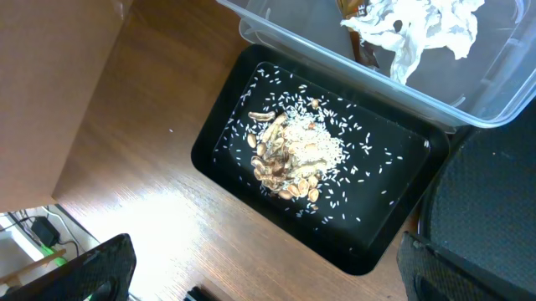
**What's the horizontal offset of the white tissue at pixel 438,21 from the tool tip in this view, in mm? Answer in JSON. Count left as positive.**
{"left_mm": -177}

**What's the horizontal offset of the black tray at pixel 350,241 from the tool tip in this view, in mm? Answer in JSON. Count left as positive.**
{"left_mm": -103}

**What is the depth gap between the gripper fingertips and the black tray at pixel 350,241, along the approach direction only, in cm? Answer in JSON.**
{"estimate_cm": 18.7}

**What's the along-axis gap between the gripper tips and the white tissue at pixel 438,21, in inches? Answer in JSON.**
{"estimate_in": 9.5}

